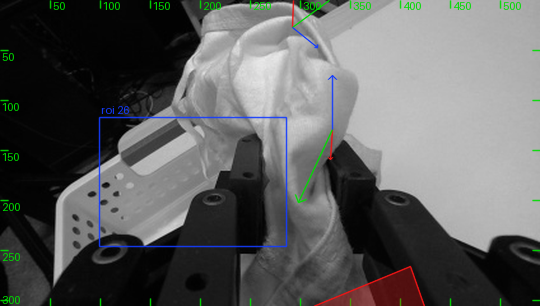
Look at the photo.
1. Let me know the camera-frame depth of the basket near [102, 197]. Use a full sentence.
The distance between the lens and the basket near [102, 197] is 26.6 centimetres.
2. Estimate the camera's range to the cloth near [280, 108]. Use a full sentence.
The distance between the lens and the cloth near [280, 108] is 9.2 centimetres.
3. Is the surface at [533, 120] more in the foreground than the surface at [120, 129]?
Yes.
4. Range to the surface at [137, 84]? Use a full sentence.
The camera depth at the surface at [137, 84] is 167.3 centimetres.
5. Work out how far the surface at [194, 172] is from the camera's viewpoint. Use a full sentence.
The depth of the surface at [194, 172] is 30.1 centimetres.
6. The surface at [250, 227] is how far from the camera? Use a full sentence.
The estimated depth of the surface at [250, 227] from the camera is 8.2 centimetres.
